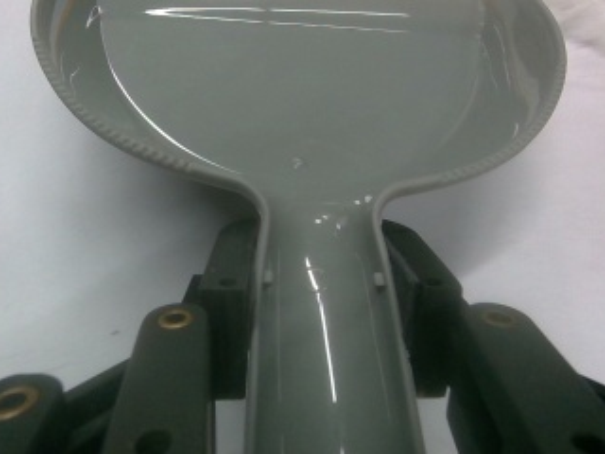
more distant of the spot at [496, 331] / the spot at [44, 193]:
the spot at [44, 193]
the spot at [526, 299] distance from viewpoint:
6 inches
the spot at [19, 311] camera range:
5 inches
the spot at [441, 282] observed depth:
3 inches
estimated depth of the spot at [604, 203]:
7 inches
camera range to the spot at [365, 254]:
3 inches
point-to-point distance the spot at [365, 254]–the spot at [19, 311]:
5 inches
